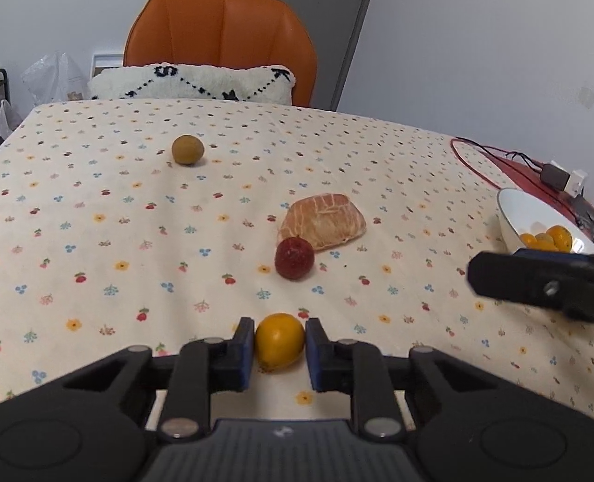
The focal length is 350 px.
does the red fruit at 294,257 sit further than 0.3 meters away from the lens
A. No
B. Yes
A. No
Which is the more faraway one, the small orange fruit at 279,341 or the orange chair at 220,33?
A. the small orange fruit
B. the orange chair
B. the orange chair
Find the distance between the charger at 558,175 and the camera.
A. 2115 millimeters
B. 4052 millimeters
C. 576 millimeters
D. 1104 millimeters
C. 576 millimeters
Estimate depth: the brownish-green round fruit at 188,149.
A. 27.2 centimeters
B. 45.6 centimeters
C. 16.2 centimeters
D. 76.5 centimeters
A. 27.2 centimeters
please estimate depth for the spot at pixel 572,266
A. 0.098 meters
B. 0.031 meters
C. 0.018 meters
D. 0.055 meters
A. 0.098 meters
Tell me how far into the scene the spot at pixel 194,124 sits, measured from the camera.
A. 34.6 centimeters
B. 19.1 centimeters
A. 34.6 centimeters
